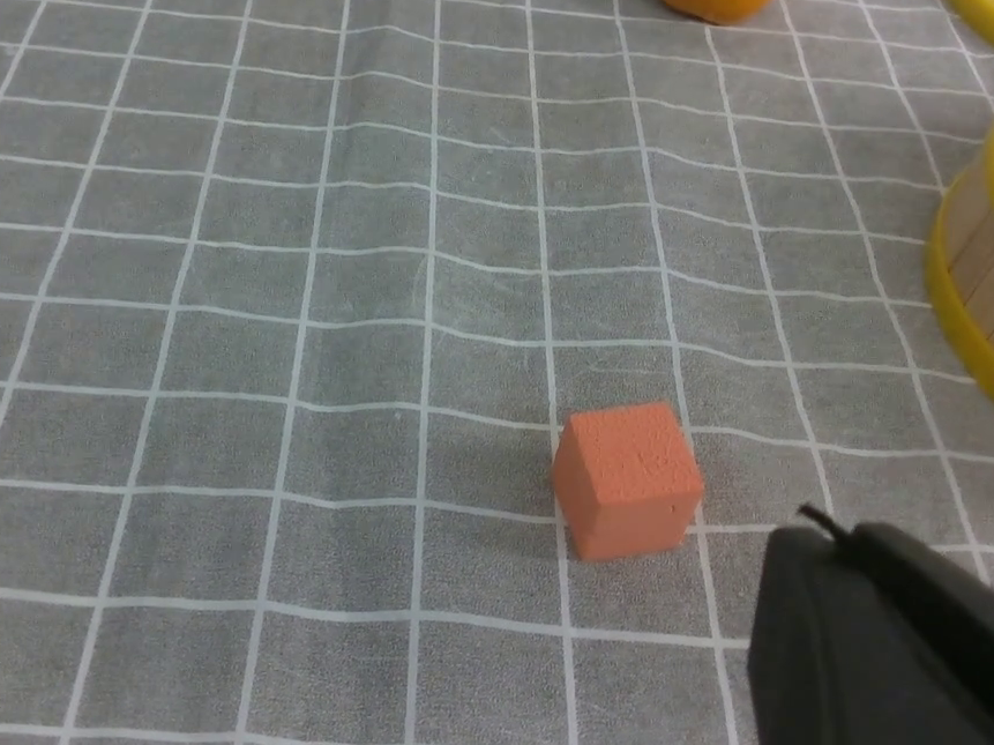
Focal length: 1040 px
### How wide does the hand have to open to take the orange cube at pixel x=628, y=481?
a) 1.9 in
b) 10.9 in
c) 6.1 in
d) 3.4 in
a) 1.9 in

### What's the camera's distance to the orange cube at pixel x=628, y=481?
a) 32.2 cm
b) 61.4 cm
a) 32.2 cm

